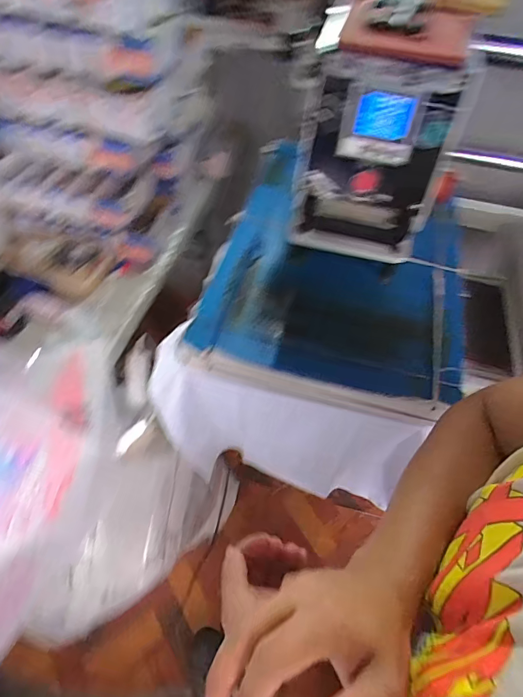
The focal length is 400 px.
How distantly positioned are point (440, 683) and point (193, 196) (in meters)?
1.211

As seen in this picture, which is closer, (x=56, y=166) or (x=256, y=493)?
(x=56, y=166)

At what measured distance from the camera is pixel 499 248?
999mm

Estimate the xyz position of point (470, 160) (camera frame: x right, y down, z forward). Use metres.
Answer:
(0.465, -0.421, 0.895)

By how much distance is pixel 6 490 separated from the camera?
2.034 ft

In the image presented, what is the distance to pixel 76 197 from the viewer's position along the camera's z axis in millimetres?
879

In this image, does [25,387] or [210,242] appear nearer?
[25,387]

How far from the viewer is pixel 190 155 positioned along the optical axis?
105.0 cm

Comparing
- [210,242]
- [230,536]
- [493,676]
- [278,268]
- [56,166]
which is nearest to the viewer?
[493,676]

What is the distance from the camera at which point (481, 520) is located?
0.895ft

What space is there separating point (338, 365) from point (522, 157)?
2.368ft

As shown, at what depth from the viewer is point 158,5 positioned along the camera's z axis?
68.0 centimetres

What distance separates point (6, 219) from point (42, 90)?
0.280 meters

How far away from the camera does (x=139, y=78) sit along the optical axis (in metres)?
0.775

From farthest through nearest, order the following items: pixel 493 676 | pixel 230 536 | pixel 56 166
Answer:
pixel 230 536, pixel 56 166, pixel 493 676

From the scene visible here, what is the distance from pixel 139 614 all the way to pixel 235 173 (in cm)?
134.8

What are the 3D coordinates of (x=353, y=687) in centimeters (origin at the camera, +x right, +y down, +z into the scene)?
(5.1, 18.9, 22.4)

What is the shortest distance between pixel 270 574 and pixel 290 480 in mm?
587

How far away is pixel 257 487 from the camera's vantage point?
137.6 cm

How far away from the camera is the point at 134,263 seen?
915 mm

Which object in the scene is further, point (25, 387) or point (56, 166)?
point (56, 166)

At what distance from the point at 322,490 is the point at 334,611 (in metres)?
0.706

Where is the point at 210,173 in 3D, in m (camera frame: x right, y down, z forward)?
(-0.146, -0.503, 1.157)
